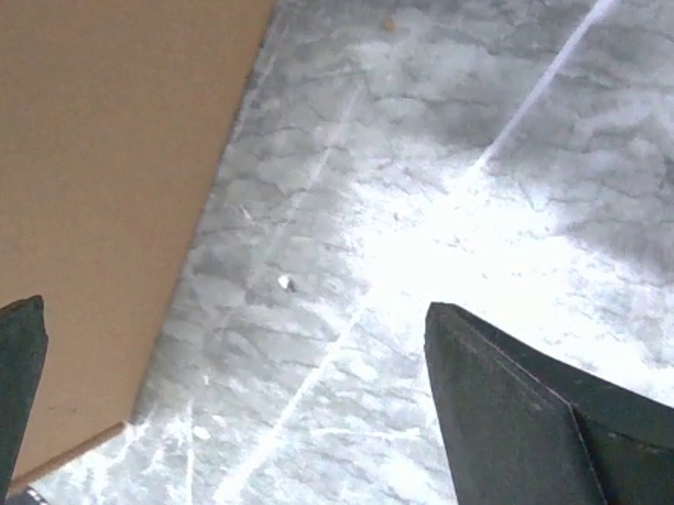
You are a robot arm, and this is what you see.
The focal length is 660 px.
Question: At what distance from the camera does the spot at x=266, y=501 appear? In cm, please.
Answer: 27.6 centimeters.

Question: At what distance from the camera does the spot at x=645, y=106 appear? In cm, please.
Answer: 16.1 centimeters.

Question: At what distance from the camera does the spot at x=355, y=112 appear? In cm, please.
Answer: 20.3 centimeters.

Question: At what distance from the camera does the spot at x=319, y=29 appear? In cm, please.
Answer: 20.2 centimeters.

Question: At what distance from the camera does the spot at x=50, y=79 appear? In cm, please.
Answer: 15.2 centimeters.

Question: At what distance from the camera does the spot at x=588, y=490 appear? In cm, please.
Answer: 8.1 centimeters.

